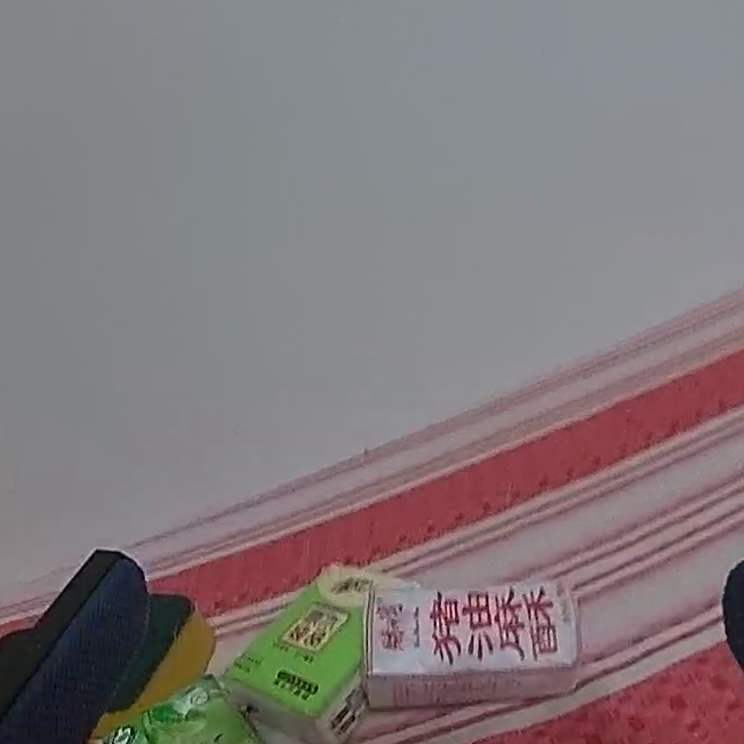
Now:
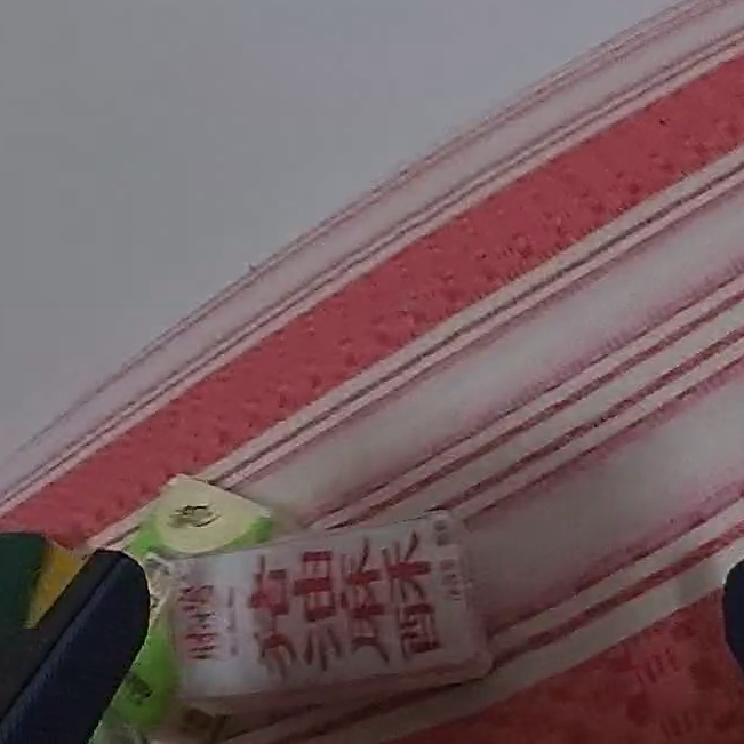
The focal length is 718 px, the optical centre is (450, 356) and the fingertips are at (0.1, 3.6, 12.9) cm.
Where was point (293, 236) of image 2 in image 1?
[393, 438]
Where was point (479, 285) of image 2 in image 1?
[563, 477]
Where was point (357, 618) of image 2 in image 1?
[506, 630]
